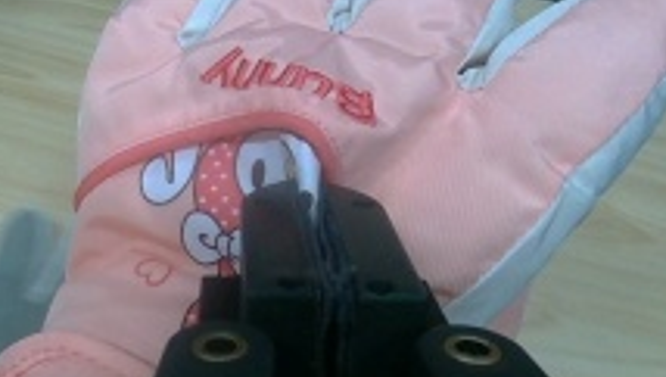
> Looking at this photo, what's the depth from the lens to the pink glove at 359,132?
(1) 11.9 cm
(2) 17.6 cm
1
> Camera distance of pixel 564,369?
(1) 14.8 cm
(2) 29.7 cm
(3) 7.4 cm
2
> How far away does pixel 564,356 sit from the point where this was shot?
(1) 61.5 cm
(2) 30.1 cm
2
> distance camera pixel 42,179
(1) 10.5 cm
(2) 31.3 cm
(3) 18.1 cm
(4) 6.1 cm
2
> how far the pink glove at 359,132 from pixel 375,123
0.3 cm
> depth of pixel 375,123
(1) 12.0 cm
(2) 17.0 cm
1
